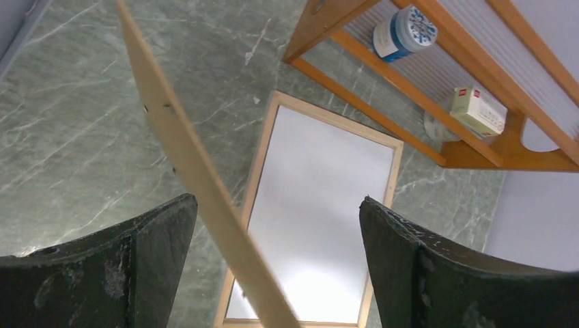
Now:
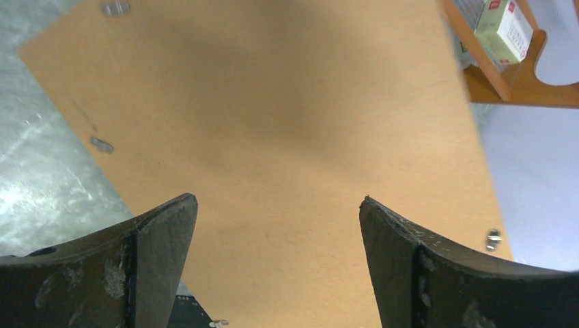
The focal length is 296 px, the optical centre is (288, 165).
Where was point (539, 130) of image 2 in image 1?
[556, 193]
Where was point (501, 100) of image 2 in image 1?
[496, 167]
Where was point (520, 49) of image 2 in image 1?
[496, 124]
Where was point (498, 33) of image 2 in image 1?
[468, 113]
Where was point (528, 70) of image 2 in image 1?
[514, 140]
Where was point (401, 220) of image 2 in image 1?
on the gripper
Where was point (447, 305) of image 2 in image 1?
on the gripper
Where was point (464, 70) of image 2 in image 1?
[461, 141]
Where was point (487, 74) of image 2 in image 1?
[473, 146]
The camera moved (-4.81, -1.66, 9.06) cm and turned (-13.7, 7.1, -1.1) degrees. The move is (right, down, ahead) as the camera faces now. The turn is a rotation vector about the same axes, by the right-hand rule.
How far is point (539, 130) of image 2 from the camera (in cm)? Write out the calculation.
Same point in image 1: (556, 193)
Lens distortion: small
With the camera's turn undone = (556, 193) rotated by (13.7, -7.1, 1.1) degrees = (497, 127)
Disparity in x = 497 - 539 = -42 px
Pixels from centre = 497 - 288 = 209 px
Depth = (focal length · move right - pixels from centre · move ahead) / disparity = (296 · (-4.81) - 209 · 9.06) / (-42) = (-1423.76 - 1893.54) / (-42) = -3317.3 / (-42) = 79.0 cm
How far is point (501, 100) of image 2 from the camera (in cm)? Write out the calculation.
Same point in image 1: (496, 167)
Lens distortion: small
With the camera's turn undone = (496, 167) rotated by (13.7, -7.1, 1.1) degrees = (450, 101)
Disparity in x = 450 - 501 = -51 px
Pixels from centre = 450 - 288 = 162 px
Depth = (focal length · move right - pixels from centre · move ahead) / disparity = (296 · (-4.81) - 162 · 9.06) / (-51) = (-1423.76 - 1467.72) / (-51) = -2891.48 / (-51) = 56.7 cm
